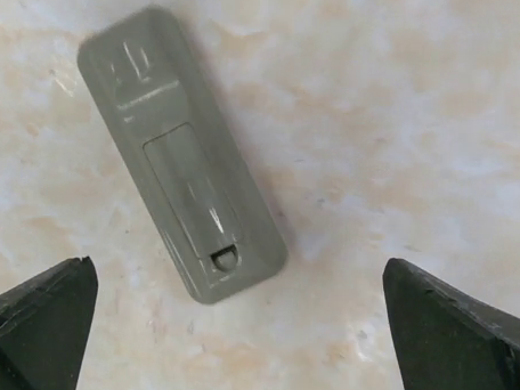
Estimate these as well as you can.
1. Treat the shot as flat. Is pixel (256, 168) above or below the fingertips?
In the shot, pixel (256, 168) is above the fingertips.
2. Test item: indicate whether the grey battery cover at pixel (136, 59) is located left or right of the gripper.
Easy: left.
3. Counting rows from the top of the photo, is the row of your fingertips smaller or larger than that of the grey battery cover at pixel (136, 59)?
The row number is larger for the fingertips.
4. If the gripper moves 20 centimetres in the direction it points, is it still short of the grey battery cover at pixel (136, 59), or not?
No.
